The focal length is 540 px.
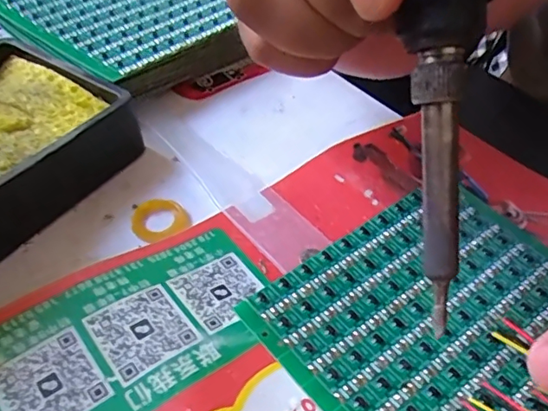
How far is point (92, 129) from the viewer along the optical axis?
183 mm

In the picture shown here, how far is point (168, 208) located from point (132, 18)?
0.10m

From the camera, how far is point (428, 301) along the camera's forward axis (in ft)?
0.52

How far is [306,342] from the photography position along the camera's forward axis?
0.478 ft

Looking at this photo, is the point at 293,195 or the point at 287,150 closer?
the point at 293,195

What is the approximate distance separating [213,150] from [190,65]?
4.8 cm

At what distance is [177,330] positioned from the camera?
5.73 inches

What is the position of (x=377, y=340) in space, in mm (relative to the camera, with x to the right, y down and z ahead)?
(29, 38, 147)

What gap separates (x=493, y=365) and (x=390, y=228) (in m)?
0.05

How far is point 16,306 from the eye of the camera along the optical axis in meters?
0.15

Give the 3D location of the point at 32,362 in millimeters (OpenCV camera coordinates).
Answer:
(-63, 41, 137)

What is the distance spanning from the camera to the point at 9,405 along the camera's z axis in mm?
130

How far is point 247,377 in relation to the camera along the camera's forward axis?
0.14 m

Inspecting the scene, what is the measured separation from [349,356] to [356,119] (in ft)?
0.38

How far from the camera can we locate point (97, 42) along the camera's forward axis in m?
0.23

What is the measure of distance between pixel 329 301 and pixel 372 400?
0.03 m

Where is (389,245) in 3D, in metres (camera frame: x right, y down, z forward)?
(0.037, 0.013, 0.172)

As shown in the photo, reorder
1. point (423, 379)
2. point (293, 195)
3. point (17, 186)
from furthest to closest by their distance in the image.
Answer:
point (293, 195) → point (17, 186) → point (423, 379)

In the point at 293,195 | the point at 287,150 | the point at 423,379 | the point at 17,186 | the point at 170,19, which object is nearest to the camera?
the point at 423,379

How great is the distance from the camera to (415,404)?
0.442ft

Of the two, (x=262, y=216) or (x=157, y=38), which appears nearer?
(x=262, y=216)

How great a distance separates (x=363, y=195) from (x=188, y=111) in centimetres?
8.9
